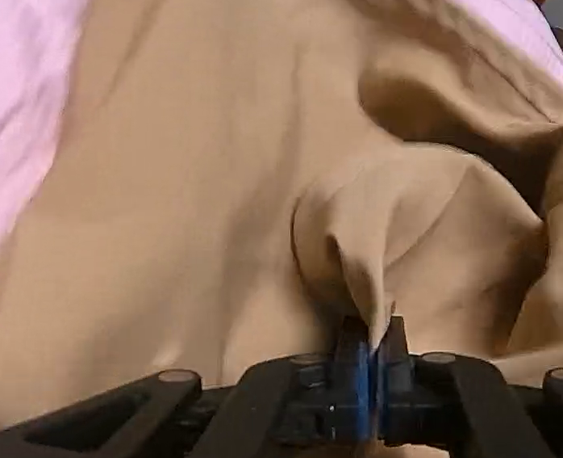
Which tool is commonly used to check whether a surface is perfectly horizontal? A spirit level
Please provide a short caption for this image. Gripper pinching tan cloth
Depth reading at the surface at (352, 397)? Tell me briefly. 10.6 centimeters or so.
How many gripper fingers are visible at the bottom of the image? Two
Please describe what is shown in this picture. A black gripper is pinching a fold of tan fabric, with pink material visible at the upper corners of the view.
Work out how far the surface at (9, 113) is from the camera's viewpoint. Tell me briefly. Maybe 13.1 centimeters.
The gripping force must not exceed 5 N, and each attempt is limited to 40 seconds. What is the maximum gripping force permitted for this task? 5 N
